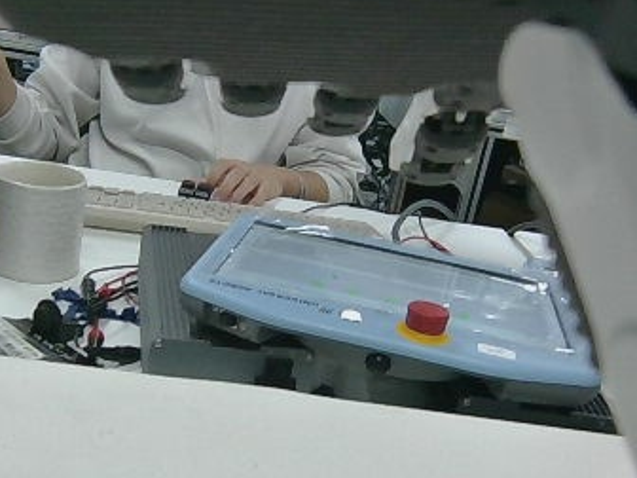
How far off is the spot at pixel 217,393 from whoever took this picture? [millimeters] 508
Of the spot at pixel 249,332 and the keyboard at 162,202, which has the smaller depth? spot at pixel 249,332
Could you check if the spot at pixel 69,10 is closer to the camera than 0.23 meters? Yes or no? yes
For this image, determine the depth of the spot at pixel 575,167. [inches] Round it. 3
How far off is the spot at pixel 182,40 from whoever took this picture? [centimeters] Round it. 10
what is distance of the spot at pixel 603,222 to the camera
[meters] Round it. 0.08
